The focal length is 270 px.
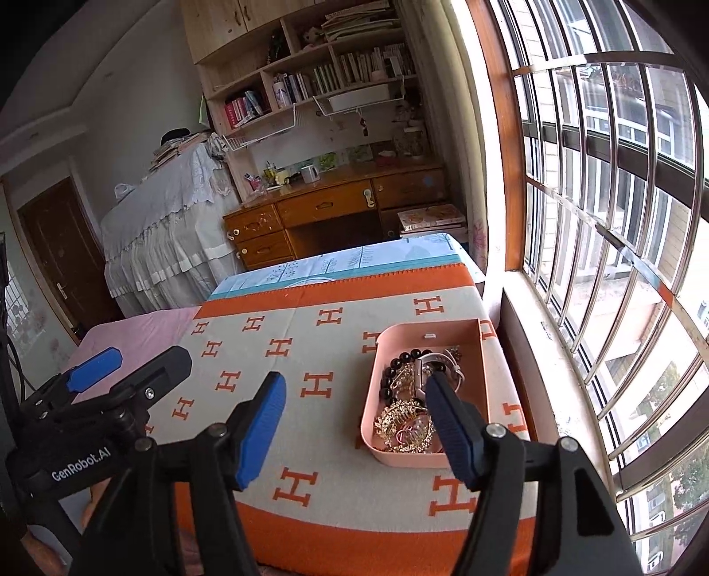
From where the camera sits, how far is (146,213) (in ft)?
4.57

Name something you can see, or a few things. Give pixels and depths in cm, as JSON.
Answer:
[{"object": "pink tray", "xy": [443, 330], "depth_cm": 34.2}, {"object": "pale strap", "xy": [432, 359], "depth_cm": 32.7}, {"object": "orange-and-grey blanket", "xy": [310, 346], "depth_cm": 43.7}]

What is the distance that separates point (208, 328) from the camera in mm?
569

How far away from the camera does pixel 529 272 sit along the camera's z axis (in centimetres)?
92.8

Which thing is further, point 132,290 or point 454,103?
point 132,290

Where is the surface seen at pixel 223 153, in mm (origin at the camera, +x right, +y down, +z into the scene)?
(-774, -889, 1266)

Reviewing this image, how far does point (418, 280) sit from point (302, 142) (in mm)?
1491

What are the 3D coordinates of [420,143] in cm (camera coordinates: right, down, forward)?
(32.9, -81.9, 117.4)

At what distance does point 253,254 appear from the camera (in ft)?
4.77

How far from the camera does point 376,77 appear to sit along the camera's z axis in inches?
39.34

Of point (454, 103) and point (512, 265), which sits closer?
point (454, 103)

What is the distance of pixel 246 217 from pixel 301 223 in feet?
1.04

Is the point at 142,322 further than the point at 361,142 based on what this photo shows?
No

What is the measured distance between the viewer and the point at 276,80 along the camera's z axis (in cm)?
108.9

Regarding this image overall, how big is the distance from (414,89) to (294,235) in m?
1.08

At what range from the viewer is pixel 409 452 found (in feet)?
0.81

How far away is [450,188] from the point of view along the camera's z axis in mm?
1102

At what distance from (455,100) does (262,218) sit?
3.543ft
